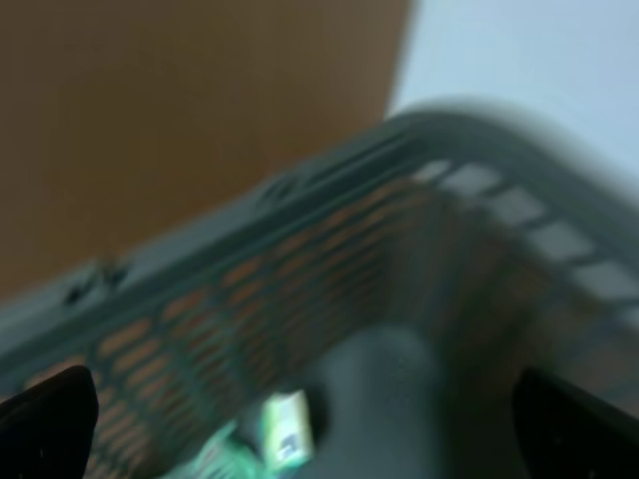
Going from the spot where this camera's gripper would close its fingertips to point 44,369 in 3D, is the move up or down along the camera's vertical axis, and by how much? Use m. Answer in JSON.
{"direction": "down", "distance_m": 0.030}

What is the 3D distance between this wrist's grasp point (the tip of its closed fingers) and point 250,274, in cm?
17.1

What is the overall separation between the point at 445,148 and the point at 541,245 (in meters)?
0.09

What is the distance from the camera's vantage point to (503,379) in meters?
0.38

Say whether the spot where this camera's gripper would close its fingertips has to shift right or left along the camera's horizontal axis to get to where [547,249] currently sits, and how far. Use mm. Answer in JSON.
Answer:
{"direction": "right", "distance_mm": 153}

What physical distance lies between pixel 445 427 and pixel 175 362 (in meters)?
0.27

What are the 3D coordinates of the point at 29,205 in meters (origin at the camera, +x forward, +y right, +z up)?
(0.343, -0.238, 0.028)

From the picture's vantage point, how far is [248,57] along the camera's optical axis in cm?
40.8

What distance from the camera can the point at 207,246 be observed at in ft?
0.73

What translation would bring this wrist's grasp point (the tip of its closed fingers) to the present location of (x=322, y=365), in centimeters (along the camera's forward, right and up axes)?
(33.4, 0.8, -9.1)

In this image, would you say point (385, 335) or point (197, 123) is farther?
point (385, 335)

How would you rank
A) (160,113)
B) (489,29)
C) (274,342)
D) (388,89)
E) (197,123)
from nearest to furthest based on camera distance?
(274,342)
(160,113)
(197,123)
(489,29)
(388,89)

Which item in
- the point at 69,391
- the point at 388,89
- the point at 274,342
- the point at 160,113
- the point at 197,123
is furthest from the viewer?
the point at 388,89

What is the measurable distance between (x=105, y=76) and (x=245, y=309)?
0.21 meters

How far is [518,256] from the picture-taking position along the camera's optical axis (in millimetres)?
308

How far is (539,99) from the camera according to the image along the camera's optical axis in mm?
474

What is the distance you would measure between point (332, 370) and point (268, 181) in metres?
0.26

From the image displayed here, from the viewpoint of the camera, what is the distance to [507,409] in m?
0.39

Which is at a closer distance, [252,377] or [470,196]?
[470,196]

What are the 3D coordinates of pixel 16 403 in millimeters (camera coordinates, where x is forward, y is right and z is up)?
(73, -53, -29)

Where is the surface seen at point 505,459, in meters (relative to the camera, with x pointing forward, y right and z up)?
(0.389, 0.165, -0.196)

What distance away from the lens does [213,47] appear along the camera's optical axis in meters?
0.38

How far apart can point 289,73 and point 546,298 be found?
1.068 ft

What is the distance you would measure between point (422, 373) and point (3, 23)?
0.44 metres

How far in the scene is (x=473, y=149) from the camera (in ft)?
0.93

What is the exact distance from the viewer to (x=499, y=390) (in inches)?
15.39

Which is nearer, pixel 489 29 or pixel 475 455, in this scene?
pixel 475 455
